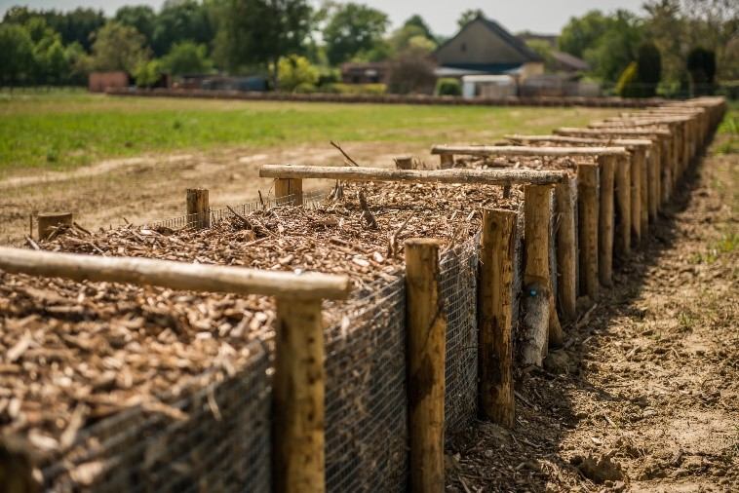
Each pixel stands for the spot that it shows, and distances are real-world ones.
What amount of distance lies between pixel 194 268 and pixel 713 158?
2516 centimetres

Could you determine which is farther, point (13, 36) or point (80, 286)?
point (13, 36)

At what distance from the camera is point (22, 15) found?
44312mm

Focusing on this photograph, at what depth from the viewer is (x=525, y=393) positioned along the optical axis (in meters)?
7.73

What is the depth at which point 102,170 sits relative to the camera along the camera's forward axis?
71.5 feet

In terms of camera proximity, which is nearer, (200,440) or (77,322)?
(200,440)

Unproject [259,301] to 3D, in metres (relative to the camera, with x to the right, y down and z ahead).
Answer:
(-0.55, 0.28, 4.89)

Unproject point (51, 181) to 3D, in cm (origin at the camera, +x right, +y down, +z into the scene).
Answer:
(-638, -130, 1959)

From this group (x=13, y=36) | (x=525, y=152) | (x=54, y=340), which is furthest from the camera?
(x=13, y=36)

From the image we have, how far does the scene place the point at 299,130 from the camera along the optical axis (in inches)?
1427

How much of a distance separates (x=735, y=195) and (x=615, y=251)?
7.59 m

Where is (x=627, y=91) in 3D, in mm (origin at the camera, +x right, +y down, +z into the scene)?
(15938, -9611, 60406)

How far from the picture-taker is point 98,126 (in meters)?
34.9

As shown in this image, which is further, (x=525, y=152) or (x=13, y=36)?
(x=13, y=36)

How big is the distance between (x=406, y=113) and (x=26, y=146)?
89.4 feet

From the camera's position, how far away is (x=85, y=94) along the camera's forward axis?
257 feet

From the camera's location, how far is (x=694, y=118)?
25.8 metres

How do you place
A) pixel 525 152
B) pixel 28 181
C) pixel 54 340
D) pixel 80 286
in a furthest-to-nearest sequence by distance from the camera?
pixel 28 181
pixel 525 152
pixel 80 286
pixel 54 340

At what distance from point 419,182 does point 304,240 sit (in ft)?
8.75

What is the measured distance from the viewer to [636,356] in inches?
348

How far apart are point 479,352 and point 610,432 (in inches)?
44.8

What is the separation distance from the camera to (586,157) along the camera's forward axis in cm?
1288

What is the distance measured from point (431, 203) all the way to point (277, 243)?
272 centimetres
